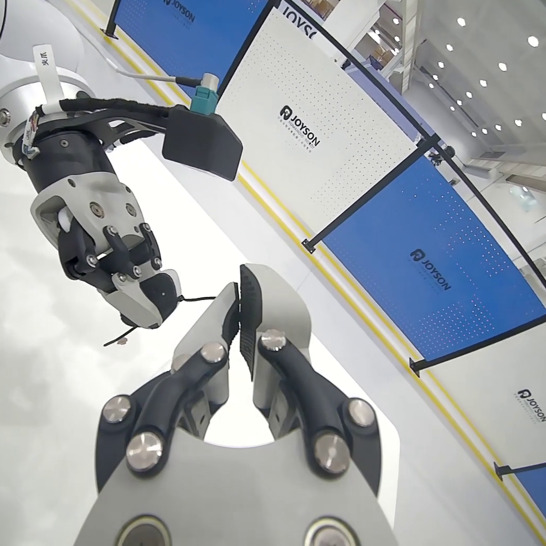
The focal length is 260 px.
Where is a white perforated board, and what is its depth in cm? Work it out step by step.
Pixel: (317, 181)
Opposite edges: (241, 62), (366, 191)
Size in pixels = √((366 − 241)² + (191 − 62)²) = 180 px
True size ≈ 129.3 cm
Depth = focal length × true size ÷ size in pixels = 260 × 129.3 ÷ 180 = 186.8 cm
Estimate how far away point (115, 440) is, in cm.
6.3
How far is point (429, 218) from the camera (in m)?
1.652
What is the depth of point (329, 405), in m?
0.067
